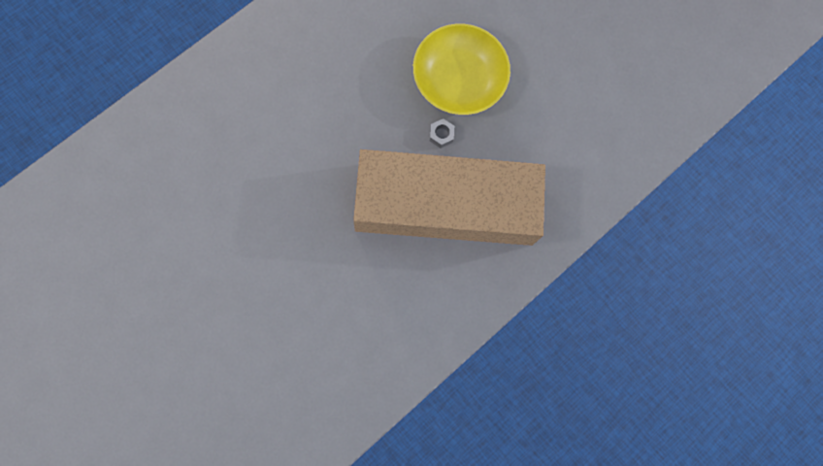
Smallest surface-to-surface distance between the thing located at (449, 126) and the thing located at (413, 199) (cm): 3.2
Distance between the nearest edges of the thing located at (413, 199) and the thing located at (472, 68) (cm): 7.1
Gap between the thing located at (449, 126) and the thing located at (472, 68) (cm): 1.2
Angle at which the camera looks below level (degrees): 78
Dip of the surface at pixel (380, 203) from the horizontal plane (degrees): 0
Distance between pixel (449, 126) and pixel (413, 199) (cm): 13.6
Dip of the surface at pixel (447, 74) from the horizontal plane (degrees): 0
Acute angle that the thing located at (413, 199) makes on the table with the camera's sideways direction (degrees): 4
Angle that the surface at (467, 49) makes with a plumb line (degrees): 57
